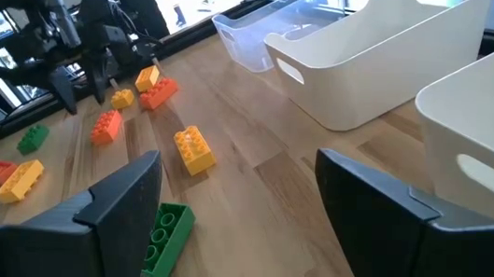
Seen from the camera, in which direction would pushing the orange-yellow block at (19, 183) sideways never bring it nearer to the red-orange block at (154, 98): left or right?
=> Left.
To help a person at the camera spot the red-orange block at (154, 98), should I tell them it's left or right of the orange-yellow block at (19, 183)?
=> Right.
